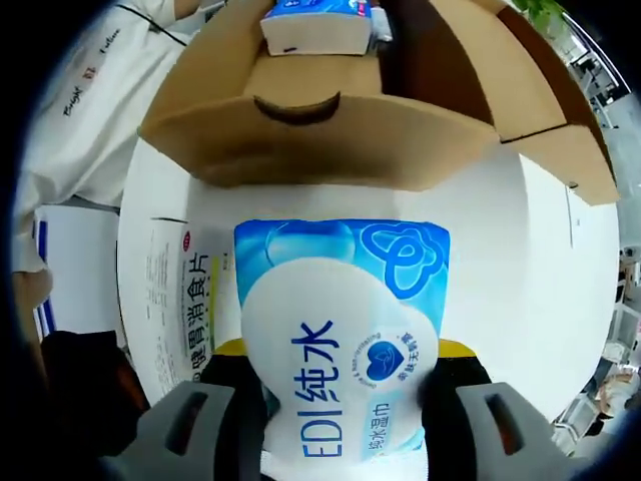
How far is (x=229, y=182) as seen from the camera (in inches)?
5.35

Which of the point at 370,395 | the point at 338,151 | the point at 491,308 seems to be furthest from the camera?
the point at 491,308

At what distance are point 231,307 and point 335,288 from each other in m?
0.109

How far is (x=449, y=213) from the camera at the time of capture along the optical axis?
14.6cm

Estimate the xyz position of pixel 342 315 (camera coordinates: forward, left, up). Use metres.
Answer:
(0.063, -0.002, -0.022)

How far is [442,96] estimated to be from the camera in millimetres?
90

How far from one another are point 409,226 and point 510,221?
0.158 m

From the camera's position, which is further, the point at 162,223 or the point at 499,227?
the point at 499,227

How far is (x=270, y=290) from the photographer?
0.208ft

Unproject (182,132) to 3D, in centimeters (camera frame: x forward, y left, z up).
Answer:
(6.3, 6.6, 4.8)

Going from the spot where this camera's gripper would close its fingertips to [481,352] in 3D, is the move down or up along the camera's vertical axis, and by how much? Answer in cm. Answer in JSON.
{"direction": "down", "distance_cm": 4.3}

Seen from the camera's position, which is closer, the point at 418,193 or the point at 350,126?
the point at 350,126

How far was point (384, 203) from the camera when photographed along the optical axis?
14.5 cm

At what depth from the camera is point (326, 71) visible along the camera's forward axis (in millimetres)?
149

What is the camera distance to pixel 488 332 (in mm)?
142

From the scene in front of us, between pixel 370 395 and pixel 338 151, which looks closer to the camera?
pixel 370 395

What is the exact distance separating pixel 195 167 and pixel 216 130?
0.050m

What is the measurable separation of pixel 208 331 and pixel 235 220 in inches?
3.15

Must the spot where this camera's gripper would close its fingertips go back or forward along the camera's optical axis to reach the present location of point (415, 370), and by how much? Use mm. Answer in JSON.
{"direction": "back", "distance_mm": 62}

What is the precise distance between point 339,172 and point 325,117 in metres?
0.054

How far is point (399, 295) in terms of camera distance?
6.8 centimetres

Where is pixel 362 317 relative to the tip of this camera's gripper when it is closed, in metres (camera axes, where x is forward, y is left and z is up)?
(-0.064, 0.003, 0.033)

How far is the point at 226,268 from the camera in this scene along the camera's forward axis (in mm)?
130

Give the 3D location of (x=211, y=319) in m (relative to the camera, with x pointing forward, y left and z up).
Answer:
(0.110, 0.078, -0.047)

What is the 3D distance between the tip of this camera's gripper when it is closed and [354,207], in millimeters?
82

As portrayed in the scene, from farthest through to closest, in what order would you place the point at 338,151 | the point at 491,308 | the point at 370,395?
1. the point at 491,308
2. the point at 338,151
3. the point at 370,395

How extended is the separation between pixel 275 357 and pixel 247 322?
0.015 metres
